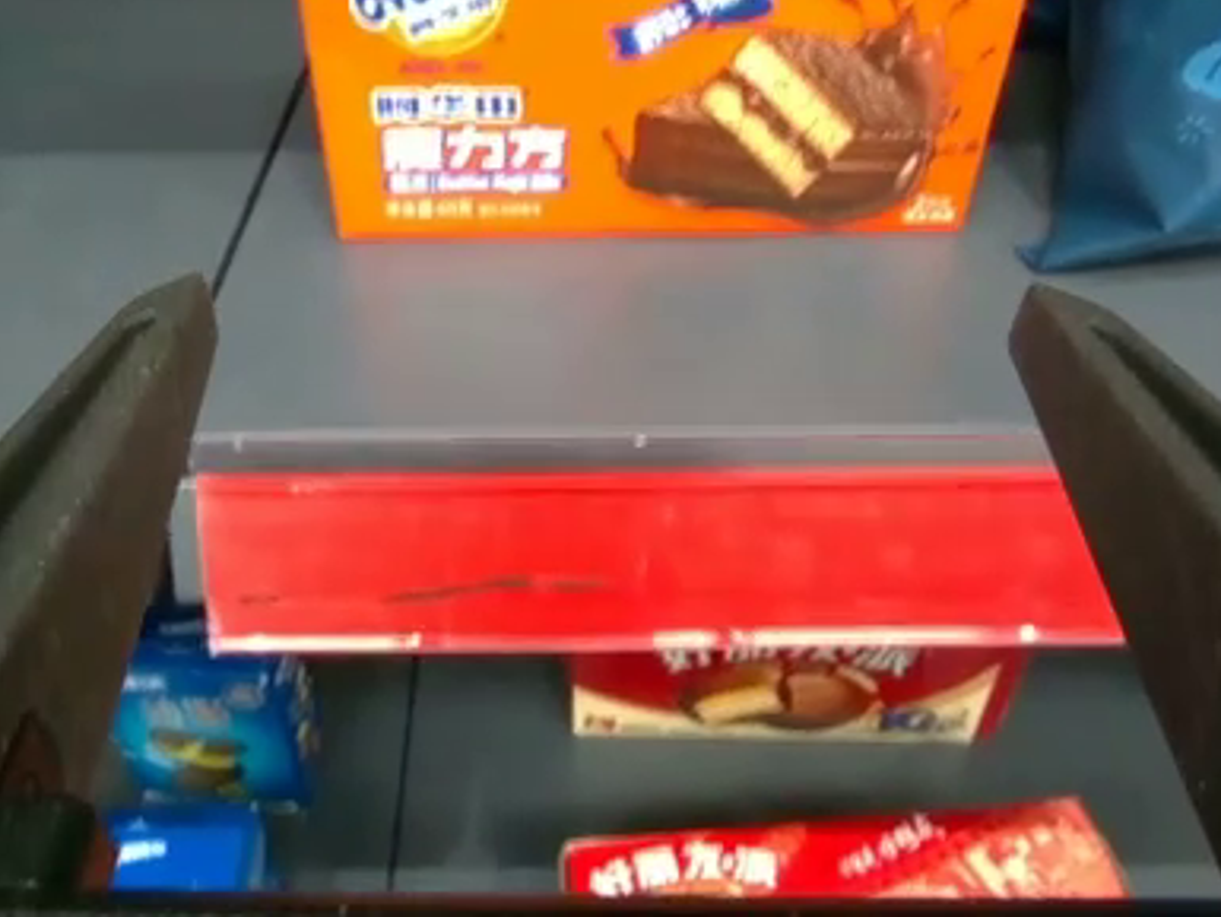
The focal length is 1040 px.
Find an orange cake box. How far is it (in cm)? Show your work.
Pixel: (661, 14)
Edge pixels: (304, 27), (1015, 18)
Span in pixels = sqrt((1015 - 304)^2 + (27 - 18)^2) = 711 px
True span: about 17.5 cm
Distance from the camera = focal length * true span / span in pixels = 1040 * 17.5 / 711 = 25.6 cm
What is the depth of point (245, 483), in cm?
22.4
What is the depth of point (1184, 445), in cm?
9.4
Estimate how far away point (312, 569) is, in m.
0.23
